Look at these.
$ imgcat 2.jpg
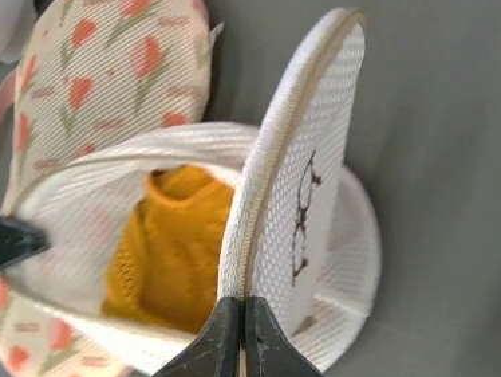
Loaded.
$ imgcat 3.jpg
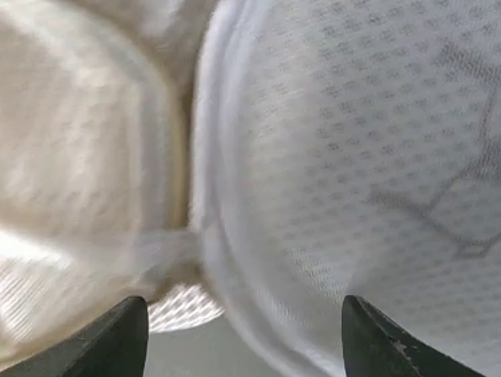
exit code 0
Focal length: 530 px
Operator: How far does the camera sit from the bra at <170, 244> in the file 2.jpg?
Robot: About 0.322 meters.
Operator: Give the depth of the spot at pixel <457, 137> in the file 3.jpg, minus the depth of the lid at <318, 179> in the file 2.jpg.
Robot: -0.026 meters.
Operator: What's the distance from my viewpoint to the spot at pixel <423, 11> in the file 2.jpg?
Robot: About 0.345 meters.
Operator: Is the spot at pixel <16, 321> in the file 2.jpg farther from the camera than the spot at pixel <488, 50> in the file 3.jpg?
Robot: Yes.
